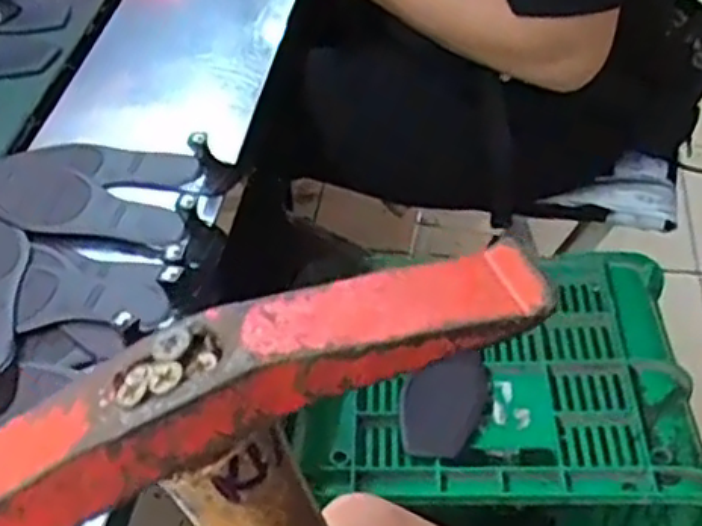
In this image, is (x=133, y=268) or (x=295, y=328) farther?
(x=133, y=268)

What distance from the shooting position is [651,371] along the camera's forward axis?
869mm

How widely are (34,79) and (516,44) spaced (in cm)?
49.1

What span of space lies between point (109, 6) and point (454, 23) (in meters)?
0.47

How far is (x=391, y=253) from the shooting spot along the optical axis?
5.723 feet

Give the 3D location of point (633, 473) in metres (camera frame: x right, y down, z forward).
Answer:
(0.247, 0.185, 0.780)

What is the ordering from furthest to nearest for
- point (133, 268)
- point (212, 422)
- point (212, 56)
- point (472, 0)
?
point (212, 56), point (472, 0), point (133, 268), point (212, 422)

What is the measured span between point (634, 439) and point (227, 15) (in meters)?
0.63

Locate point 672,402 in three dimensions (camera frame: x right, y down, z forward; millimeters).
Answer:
(305, 133, 845)

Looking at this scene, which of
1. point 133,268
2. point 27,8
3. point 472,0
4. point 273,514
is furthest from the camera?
point 27,8

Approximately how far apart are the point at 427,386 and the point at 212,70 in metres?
0.38

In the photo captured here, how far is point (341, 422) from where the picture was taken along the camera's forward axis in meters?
0.84

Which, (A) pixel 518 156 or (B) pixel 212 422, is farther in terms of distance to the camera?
(A) pixel 518 156

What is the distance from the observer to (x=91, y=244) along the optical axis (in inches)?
27.35

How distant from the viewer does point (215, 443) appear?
0.549ft

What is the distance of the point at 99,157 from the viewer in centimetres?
76.9

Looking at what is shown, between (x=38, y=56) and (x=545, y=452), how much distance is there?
0.65 meters

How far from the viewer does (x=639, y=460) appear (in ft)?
2.60

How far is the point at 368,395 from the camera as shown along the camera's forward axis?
834 mm

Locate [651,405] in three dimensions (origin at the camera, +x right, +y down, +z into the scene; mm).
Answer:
(283, 135, 838)

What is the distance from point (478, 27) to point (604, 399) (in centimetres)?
36.6

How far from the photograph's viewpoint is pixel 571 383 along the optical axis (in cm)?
85.8

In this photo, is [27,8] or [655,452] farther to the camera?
[27,8]
